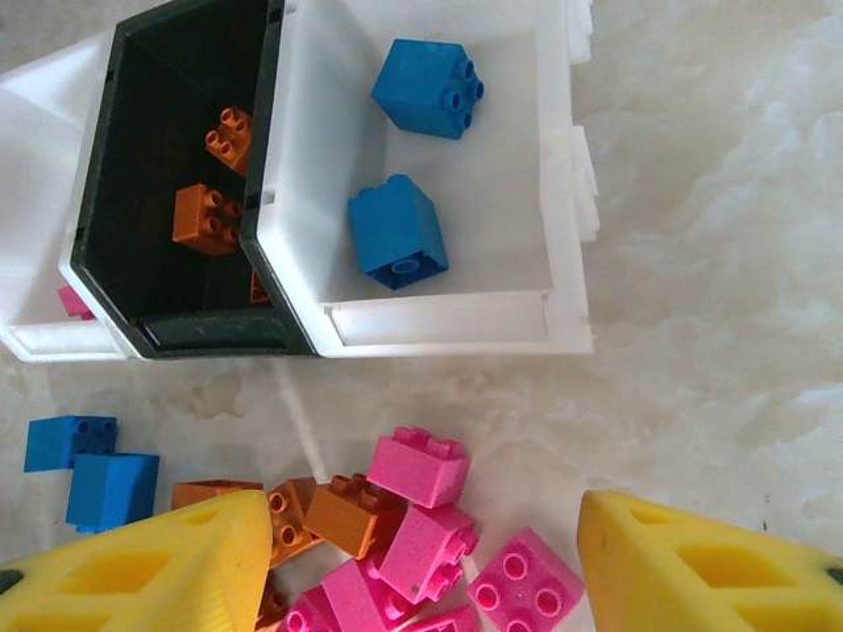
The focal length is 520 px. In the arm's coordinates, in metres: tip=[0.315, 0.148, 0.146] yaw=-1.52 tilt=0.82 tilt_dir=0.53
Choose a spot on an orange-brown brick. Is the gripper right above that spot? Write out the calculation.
Orange-brown brick: pixel (356, 514)
Going straight down, the gripper lands at: (569, 483)
Offset right in the image ≈ -0.081 m
Offset up in the image ≈ -0.012 m
Image right, in the arm's axes = (cos(yaw), sin(yaw)) = (cos(-1.52), sin(-1.52)) = (0.051, -0.999)
Image up, in the arm's axes = (-sin(yaw), cos(yaw)) = (0.999, 0.051)
Move = offset right · image right + offset up · image up = -0.081 · (0.051, -0.999) + (-0.012) · (0.999, 0.051) = (-0.016, 0.080) m
Goal = tip + move = (0.315, 0.148) + (-0.016, 0.080) = (0.299, 0.228) m
Distance to move = √((-0.016)² + 0.080²) = 0.082 m
Lined up (within 0.02 m)? 0.082 ≥ 0.02, so no
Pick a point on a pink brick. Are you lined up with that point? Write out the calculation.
Pink brick: pixel (435, 539)
Going straight down, the gripper lands at: (569, 483)
Offset right in the image ≈ -0.046 m
Offset up in the image ≈ -0.020 m
Image right, in the arm's axes = (cos(yaw), sin(yaw)) = (cos(-1.52), sin(-1.52)) = (0.051, -0.999)
Image up, in the arm's axes = (-sin(yaw), cos(yaw)) = (0.999, 0.051)
Move = offset right · image right + offset up · image up = -0.046 · (0.051, -0.999) + (-0.020) · (0.999, 0.051) = (-0.022, 0.045) m
Goal = tip + move = (0.315, 0.148) + (-0.022, 0.045) = (0.293, 0.193) m
Distance to move = √((-0.022)² + 0.045²) = 0.050 m
Lined up (within 0.02 m)? 0.050 ≥ 0.02, so no
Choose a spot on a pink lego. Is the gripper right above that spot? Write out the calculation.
Pink lego: pixel (423, 468)
Going straight down, the gripper lands at: (569, 483)
Offset right in the image ≈ -0.051 m
Offset up in the image ≈ 0.007 m
Image right, in the arm's axes = (cos(yaw), sin(yaw)) = (cos(-1.52), sin(-1.52)) = (0.051, -0.999)
Image up, in the arm's axes = (-sin(yaw), cos(yaw)) = (0.999, 0.051)
Move = offset right · image right + offset up · image up = -0.051 · (0.051, -0.999) + 0.007 · (0.999, 0.051) = (0.004, 0.051) m
Goal = tip + move = (0.315, 0.148) + (0.004, 0.051) = (0.319, 0.199) m
Distance to move = √(0.004² + 0.051²) = 0.051 m
Lined up (within 0.02 m)? 0.051 ≥ 0.02, so no
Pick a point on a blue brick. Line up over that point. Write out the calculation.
Blue brick: pixel (428, 88)
Going straight down, the gripper lands at: (569, 483)
Offset right in the image ≈ -0.042 m
Offset up in the image ≈ 0.175 m
Image right, in the arm's axes = (cos(yaw), sin(yaw)) = (cos(-1.52), sin(-1.52)) = (0.051, -0.999)
Image up, in the arm's axes = (-sin(yaw), cos(yaw)) = (0.999, 0.051)
Move = offset right · image right + offset up · image up = -0.042 · (0.051, -0.999) + 0.175 · (0.999, 0.051) = (0.173, 0.051) m
Goal = tip + move = (0.315, 0.148) + (0.173, 0.051) = (0.488, 0.199) m
Distance to move = √(0.173² + 0.051²) = 0.180 m
Lined up already (within 0.02 m)? 0.180 ≥ 0.02, so no
